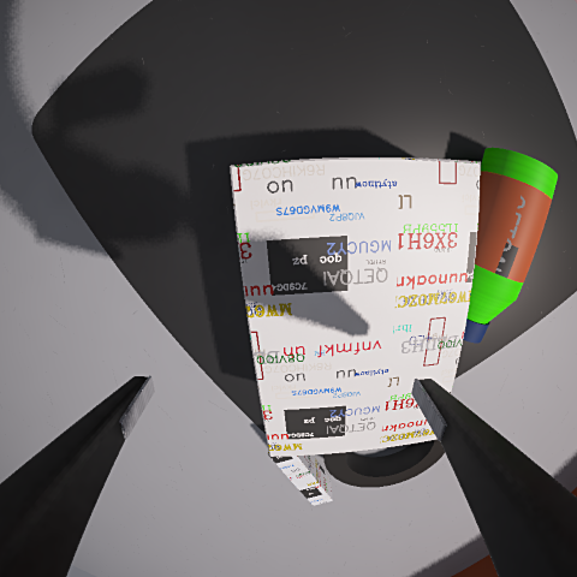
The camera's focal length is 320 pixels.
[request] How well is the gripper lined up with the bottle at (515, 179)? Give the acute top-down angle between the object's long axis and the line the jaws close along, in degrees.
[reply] 78°
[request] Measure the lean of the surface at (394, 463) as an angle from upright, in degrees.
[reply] 0°
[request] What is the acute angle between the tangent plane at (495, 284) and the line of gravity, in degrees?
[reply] 70°
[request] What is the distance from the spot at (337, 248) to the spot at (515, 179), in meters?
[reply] 0.110m
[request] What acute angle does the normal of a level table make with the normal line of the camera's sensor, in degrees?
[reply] 21°
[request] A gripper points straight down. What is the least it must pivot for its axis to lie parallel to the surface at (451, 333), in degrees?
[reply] 90°
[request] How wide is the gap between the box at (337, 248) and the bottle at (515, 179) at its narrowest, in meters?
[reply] 0.011m
